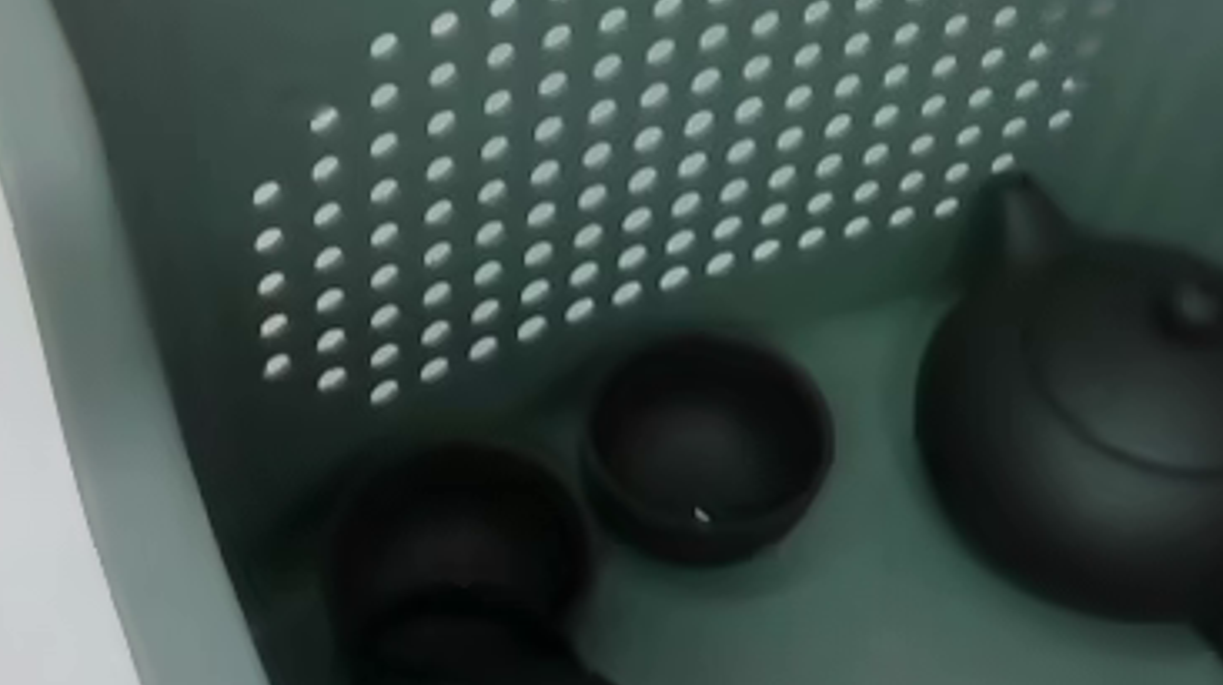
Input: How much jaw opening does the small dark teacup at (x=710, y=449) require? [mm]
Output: 46 mm
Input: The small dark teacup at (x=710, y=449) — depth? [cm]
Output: 39.4 cm
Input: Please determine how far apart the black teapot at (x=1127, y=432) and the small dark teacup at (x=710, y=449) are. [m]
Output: 0.081 m
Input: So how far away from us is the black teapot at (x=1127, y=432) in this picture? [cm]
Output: 36.8 cm
